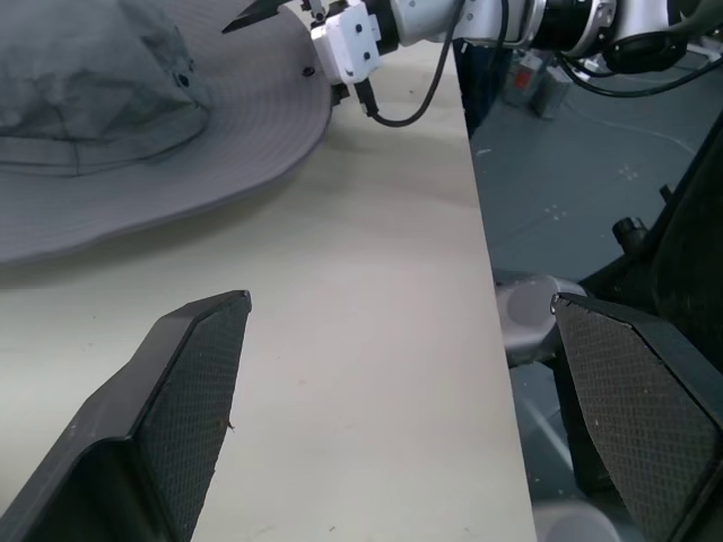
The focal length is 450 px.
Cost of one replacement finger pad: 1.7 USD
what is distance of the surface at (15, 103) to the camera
The photo places the surface at (15, 103) at a depth of 25cm.

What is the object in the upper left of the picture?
It is a fabric hat with a wide brim.

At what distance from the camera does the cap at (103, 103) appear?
Seen from the camera, the cap at (103, 103) lies at a depth of 27cm.

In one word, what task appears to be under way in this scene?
Manipulation

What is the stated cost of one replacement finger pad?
1.7 USD

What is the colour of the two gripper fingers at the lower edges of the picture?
The gripper fingers are black.

